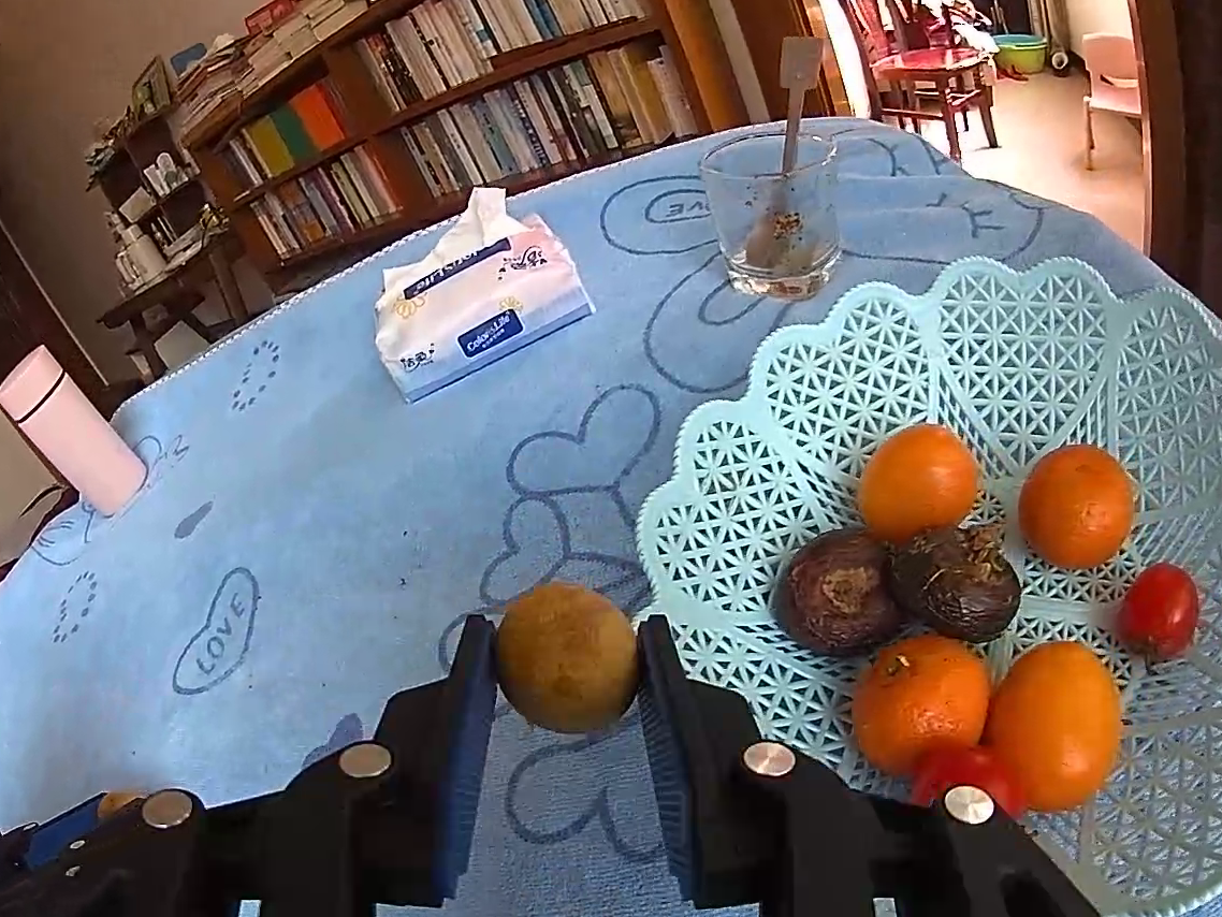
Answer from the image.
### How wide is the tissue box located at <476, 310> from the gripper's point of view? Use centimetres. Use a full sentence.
Measured across, the tissue box located at <476, 310> comes to 12.5 centimetres.

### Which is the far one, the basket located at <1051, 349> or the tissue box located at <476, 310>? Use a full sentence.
Of the basket located at <1051, 349> and the tissue box located at <476, 310>, the one with the larger depth is the tissue box.

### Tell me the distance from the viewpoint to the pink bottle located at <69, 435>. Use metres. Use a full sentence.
In this image, the depth of the pink bottle located at <69, 435> is roughly 0.449 metres.

